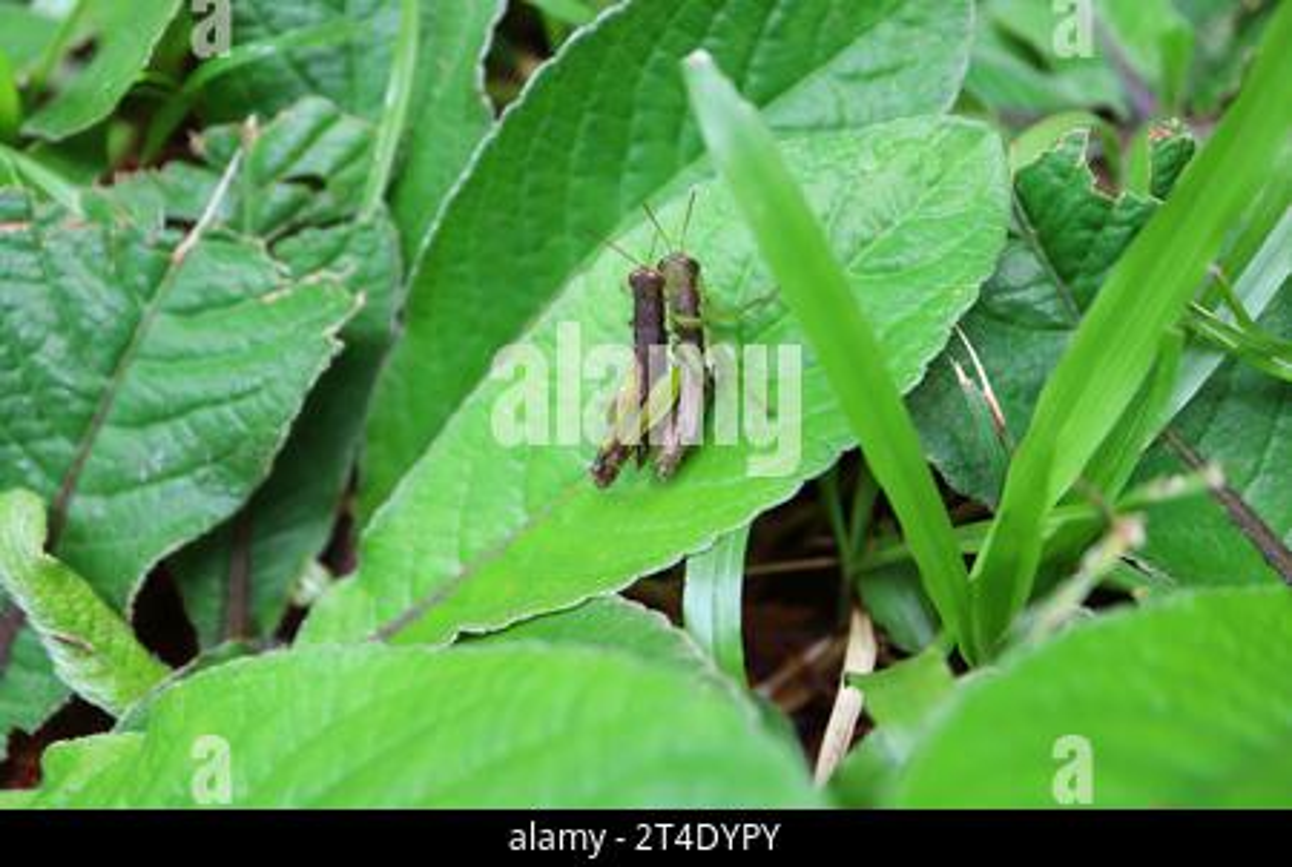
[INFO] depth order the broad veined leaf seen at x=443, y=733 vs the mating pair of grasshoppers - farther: mating pair of grasshoppers
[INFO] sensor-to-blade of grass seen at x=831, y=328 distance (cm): 21.2
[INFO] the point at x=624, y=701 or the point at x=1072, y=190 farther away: point at x=1072, y=190
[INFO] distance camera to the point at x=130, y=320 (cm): 25.7
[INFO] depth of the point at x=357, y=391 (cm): 27.1
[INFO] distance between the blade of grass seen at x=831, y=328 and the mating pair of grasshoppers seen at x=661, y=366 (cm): 3.3
